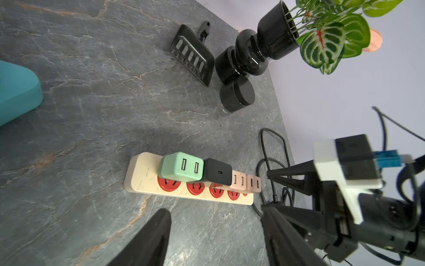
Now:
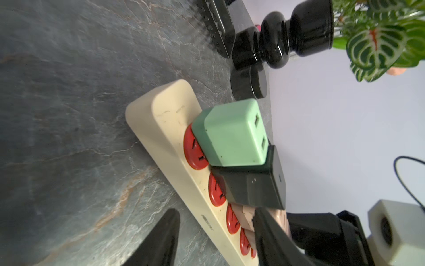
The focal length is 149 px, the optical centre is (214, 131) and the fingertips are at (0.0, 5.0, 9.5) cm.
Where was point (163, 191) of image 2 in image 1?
[171, 198]
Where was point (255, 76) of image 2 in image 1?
[238, 89]
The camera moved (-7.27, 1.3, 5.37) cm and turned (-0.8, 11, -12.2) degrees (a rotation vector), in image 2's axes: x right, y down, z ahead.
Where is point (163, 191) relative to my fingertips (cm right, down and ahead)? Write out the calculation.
Same point in image 1: (171, 198)
Lens distortion: small
Without the rotation = (171, 198) rotated by (0.8, -11, 12.2) degrees = (124, 187)
Parallax in x = 124 - 163 = -39 px
Pixels from centre = 124 - 214 = -90 px
Depth = (focal length · move right - pixels from centre · move ahead) / parallax = (149 · (-7.27) - (-90) · 5.37) / (-39) = (-1083.23 - (-483.3)) / (-39) = -599.93 / (-39) = 15.4 cm
Right of the camera ≈ -5.2 cm
Down from the camera ≈ 5.8 cm
From the fingertips = (right, down, depth) - fingertips = (-5.2, 5.8, 15.4) - (0.0, 5.0, 9.5) = (-5.2, 0.8, 5.9) cm
Between the fingers? no
